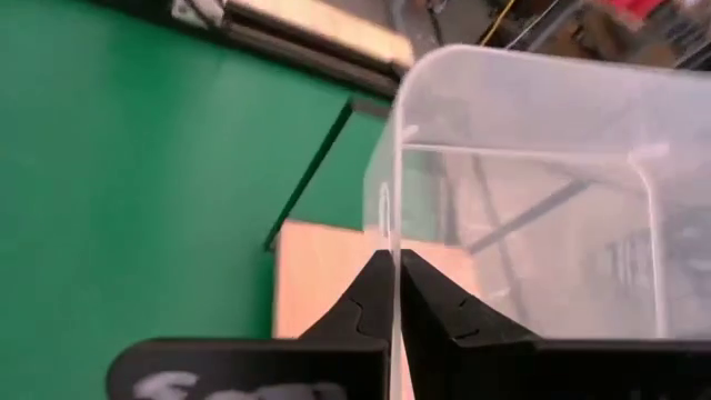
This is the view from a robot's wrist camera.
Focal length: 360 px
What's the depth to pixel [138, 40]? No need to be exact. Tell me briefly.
Looks like 37 cm.
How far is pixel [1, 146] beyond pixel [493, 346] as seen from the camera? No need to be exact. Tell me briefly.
22 cm more distance.
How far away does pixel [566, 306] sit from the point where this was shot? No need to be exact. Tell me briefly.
Close to 21 cm.
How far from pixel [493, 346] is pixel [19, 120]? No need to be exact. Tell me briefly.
Close to 38 cm.
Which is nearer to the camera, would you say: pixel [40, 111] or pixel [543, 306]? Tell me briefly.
Closer: pixel [543, 306]
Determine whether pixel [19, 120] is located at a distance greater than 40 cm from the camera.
no
